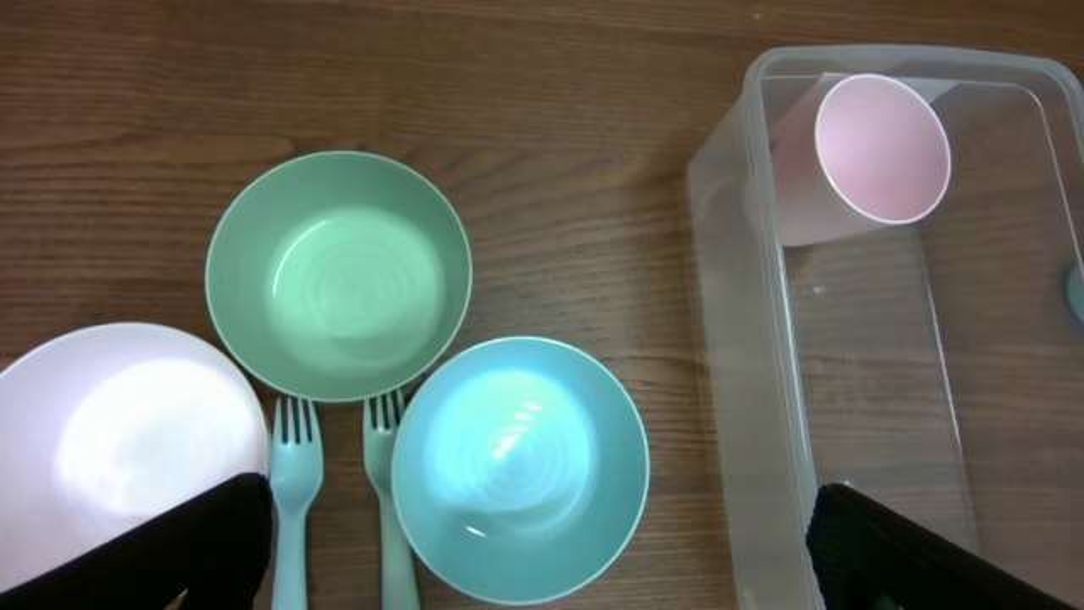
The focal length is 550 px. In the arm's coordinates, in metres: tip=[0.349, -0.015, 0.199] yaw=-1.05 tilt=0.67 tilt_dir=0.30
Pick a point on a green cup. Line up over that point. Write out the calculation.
Green cup: pixel (341, 271)
Going straight down, the gripper lands at: (476, 444)
Gap right in the image: about -0.076 m
Gap up in the image: about 0.091 m
Image right, in the arm's axes = (cos(yaw), sin(yaw)) = (cos(-1.05), sin(-1.05)) = (0.498, -0.867)
Image up, in the arm's axes = (-sin(yaw), cos(yaw)) = (0.867, 0.498)
Move = gap right * image right + gap up * image up = -0.076 * (0.498, -0.867) + 0.091 * (0.867, 0.498) = (0.041, 0.111) m
Goal = tip + move = (0.349, -0.015) + (0.041, 0.111) = (0.390, 0.096) m
Distance to move = sqrt(0.041^2 + 0.111^2) = 0.118 m
Lined up already (within 0.02 m)? 0.118 >= 0.02, so no
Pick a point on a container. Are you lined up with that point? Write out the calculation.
Container: pixel (893, 338)
Going straight down, the gripper lands at: (476, 444)
Gap right in the image: about 0.263 m
Gap up in the image: about 0.065 m
Image right, in the arm's axes = (cos(yaw), sin(yaw)) = (cos(-1.05), sin(-1.05)) = (0.498, -0.867)
Image up, in the arm's axes = (-sin(yaw), cos(yaw)) = (0.867, 0.498)
Move = gap right * image right + gap up * image up = 0.263 * (0.498, -0.867) + 0.065 * (0.867, 0.498) = (0.187, -0.196) m
Goal = tip + move = (0.349, -0.015) + (0.187, -0.196) = (0.536, -0.211) m
Distance to move = sqrt(0.187^2 + (-0.196)^2) = 0.271 m
Lined up (within 0.02 m)? 0.271 >= 0.02, so no
